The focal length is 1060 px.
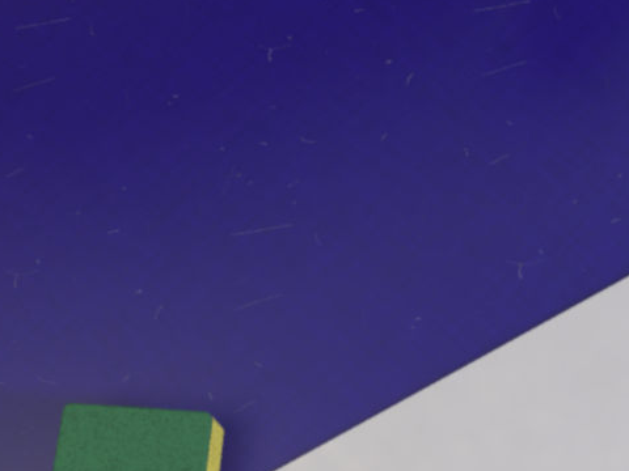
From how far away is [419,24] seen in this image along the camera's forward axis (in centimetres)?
57.3

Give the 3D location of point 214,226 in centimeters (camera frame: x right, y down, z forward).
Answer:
(-5.1, -0.4, 54.1)

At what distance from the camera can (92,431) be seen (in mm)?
472

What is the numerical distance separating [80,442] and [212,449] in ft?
0.193

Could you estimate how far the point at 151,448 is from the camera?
46.6 centimetres

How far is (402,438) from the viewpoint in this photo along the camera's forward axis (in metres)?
0.490

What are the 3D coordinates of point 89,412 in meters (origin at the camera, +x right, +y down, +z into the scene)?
(-0.101, 0.080, 0.475)

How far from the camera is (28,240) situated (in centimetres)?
54.7

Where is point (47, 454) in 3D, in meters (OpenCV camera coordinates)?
(-0.128, 0.105, 0.505)

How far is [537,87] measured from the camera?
553 millimetres

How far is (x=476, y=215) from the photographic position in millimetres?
530

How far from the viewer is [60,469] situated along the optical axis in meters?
0.467

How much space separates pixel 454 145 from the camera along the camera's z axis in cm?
54.5
